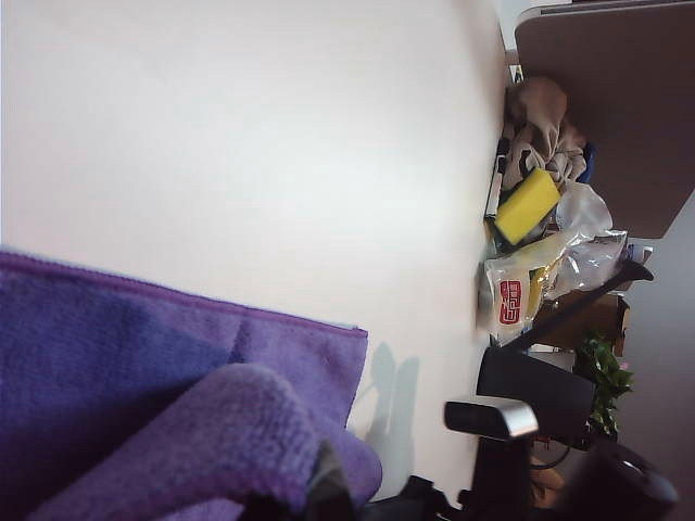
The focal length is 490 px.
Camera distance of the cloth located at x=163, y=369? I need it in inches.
The depth is 7.5 in.

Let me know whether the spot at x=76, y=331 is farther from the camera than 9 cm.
yes

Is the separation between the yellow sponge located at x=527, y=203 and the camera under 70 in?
yes

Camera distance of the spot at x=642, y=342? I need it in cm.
About 221.1 cm.

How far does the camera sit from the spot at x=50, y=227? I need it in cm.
I'd estimate 14.8 cm.

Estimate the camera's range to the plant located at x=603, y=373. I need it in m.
Somewhere near 1.414 m.

